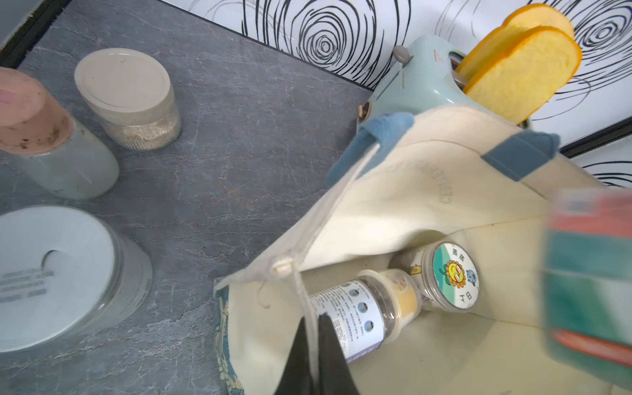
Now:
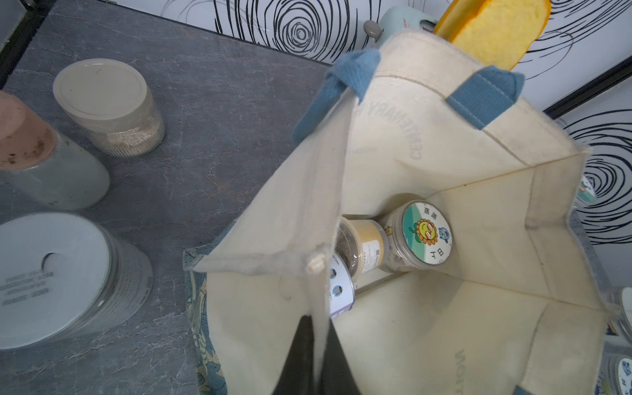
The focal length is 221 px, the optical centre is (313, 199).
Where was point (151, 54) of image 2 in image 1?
[175, 48]
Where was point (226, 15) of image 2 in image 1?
[253, 19]
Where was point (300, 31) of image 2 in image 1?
[325, 43]
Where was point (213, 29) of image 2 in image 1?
[239, 30]
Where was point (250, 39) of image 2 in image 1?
[274, 45]
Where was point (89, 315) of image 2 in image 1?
[85, 321]
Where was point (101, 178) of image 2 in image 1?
[110, 170]
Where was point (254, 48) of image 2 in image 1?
[277, 55]
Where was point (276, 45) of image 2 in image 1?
[299, 55]
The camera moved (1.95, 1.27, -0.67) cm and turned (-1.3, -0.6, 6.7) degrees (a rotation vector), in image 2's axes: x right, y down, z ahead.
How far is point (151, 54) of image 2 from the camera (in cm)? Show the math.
Same point in image 1: (175, 48)
Lens distortion: small, but non-square pixels can throw off triangulation
Depth ≈ 35.1 cm
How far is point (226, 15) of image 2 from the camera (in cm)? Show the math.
Same point in image 1: (253, 19)
Lens distortion: small, but non-square pixels can throw off triangulation
Depth ≈ 41.7 cm
